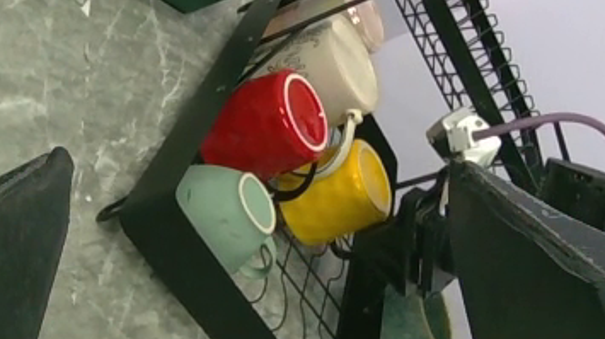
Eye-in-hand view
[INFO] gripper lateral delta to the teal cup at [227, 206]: Left 36 mm
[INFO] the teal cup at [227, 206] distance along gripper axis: 157 mm
